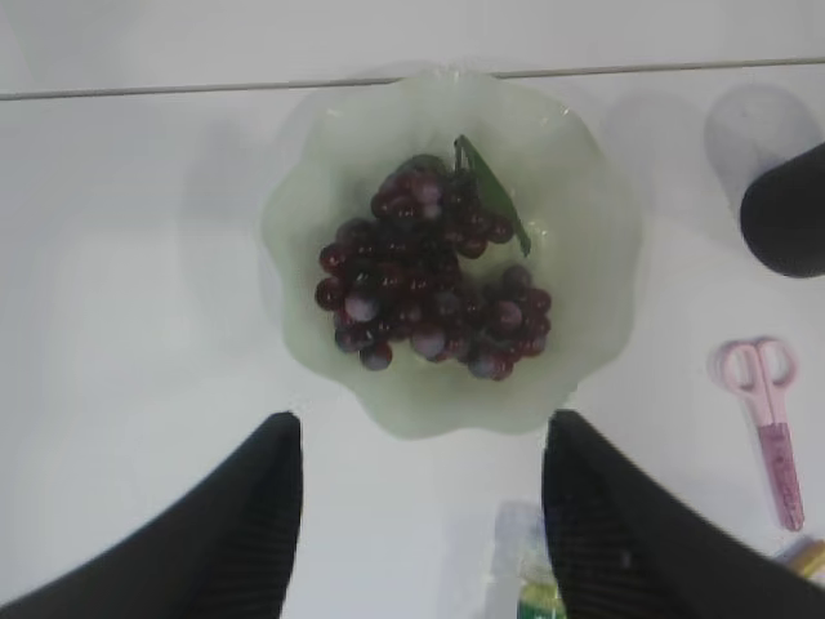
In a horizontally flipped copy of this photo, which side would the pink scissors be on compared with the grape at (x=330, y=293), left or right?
Left.
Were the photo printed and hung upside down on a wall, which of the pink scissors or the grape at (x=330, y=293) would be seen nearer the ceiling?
The pink scissors.
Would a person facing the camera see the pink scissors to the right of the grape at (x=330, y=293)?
No.
